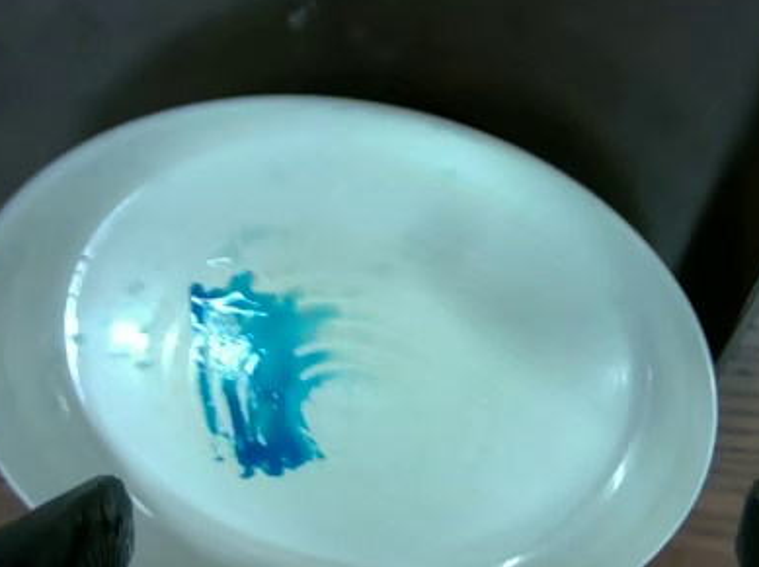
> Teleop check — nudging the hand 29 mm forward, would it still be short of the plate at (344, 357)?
Yes.
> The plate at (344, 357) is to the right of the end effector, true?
No.
